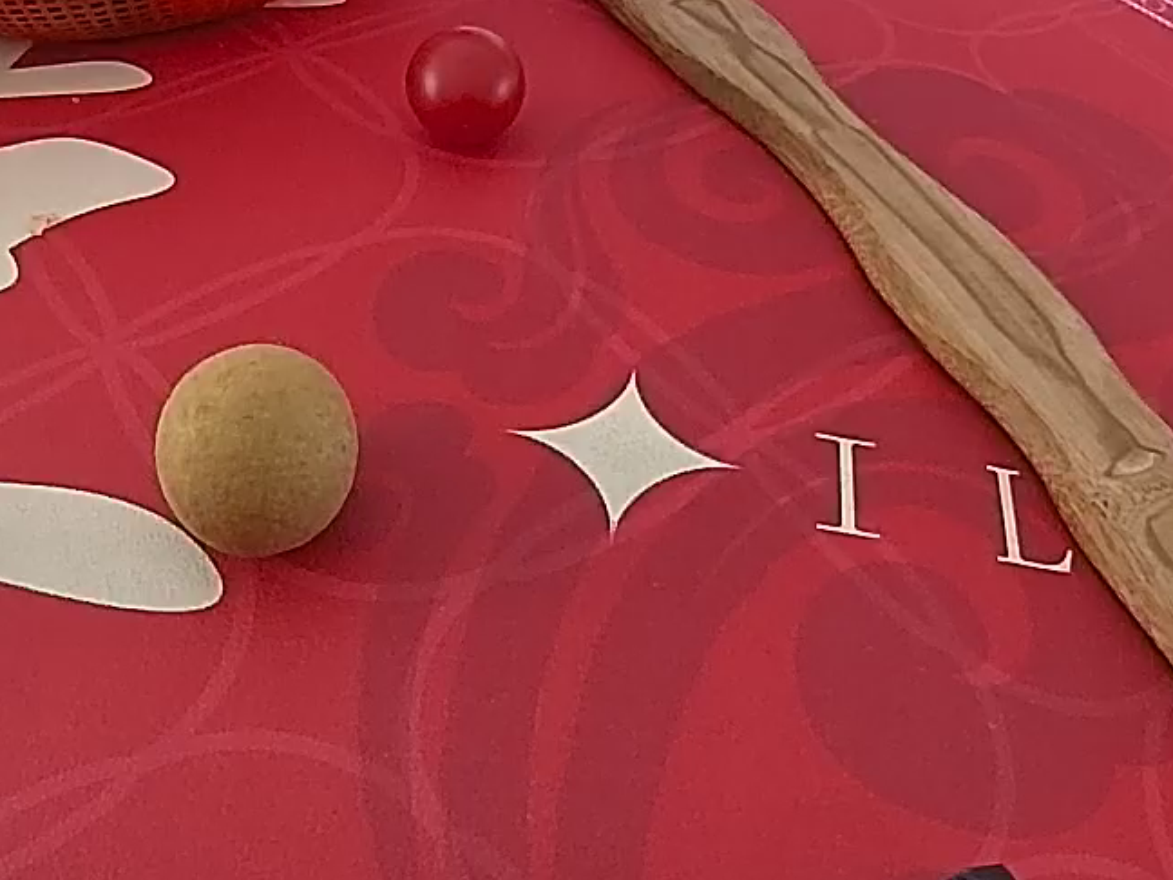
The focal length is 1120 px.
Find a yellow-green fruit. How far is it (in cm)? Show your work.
Pixel: (259, 422)
Edge pixels: (257, 344), (257, 556)
Apparent size = 556 - 344 = 212 px
Real size ≈ 2.5 cm
Depth = focal length * real size / apparent size = 1120 * 2.5 / 212 = 13.2 cm
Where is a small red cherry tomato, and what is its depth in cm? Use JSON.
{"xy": [460, 80], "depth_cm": 18.4}
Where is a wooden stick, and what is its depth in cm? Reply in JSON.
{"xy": [1153, 520], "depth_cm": 13.5}
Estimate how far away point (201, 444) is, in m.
0.127
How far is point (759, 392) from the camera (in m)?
0.159
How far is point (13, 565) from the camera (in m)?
0.140
